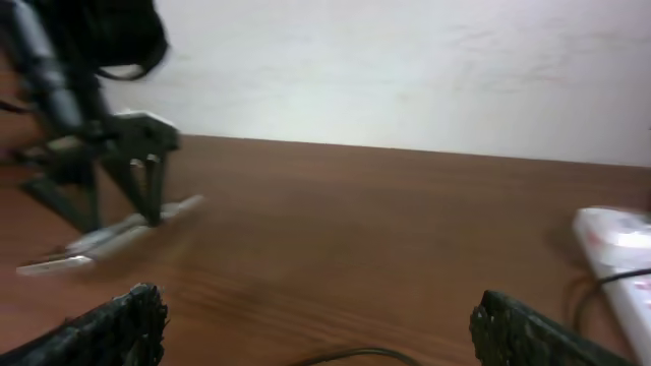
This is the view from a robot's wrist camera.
In photo terms, if a rope tied to the socket at (615, 244) is pulled leftwards, does the socket at (615, 244) move toward the centre or away from the centre?
toward the centre
After giving the photo a quarter turn to the right, is the gripper below or above the phone at (112, 236)?
below
Suppose the phone at (112, 236) was accidentally set down in the socket at (615, 244)'s spot. To return it, should it go left or right in this view?
left
